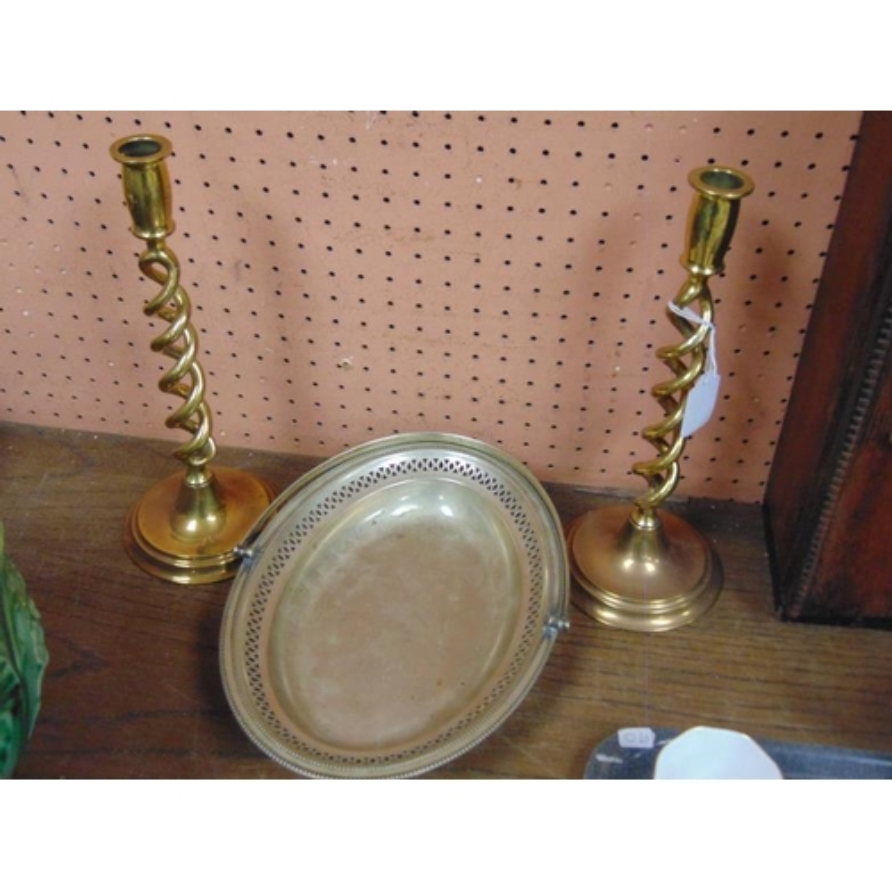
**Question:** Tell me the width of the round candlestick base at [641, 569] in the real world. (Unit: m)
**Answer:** 0.104 meters

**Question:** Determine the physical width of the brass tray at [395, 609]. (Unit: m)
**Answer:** 0.198 meters

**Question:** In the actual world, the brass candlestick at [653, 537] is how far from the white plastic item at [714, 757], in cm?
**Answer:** 16.3 centimeters

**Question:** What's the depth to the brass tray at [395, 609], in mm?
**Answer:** 905 millimeters

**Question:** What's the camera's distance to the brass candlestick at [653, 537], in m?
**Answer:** 0.943 meters

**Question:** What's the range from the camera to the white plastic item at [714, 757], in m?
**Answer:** 0.836 meters

